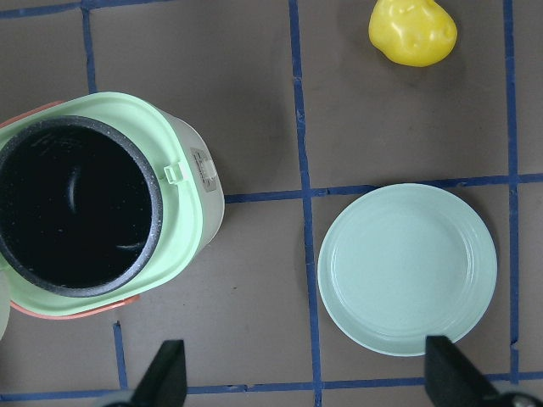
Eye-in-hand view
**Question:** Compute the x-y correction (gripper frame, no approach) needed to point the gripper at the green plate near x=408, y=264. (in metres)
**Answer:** Move 0.146m to the right and 0.042m down.

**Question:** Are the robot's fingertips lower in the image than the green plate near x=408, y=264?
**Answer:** Yes.

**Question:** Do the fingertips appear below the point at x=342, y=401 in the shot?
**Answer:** No.

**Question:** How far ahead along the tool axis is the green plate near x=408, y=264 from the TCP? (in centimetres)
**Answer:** Approximately 30.0cm.

